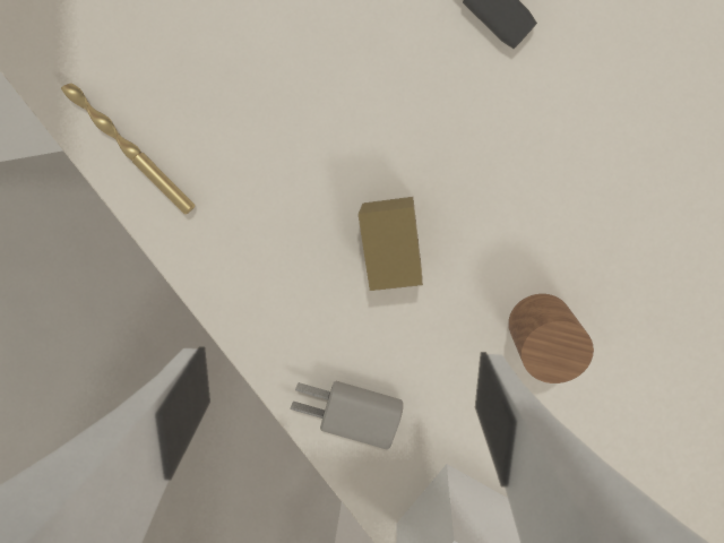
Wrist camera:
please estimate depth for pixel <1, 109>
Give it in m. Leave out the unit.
1.081
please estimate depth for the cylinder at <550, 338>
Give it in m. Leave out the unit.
0.235
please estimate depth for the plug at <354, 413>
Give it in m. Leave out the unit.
0.277
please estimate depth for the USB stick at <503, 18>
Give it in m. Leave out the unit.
0.216
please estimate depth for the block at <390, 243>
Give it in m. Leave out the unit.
0.236
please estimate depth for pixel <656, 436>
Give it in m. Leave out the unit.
0.284
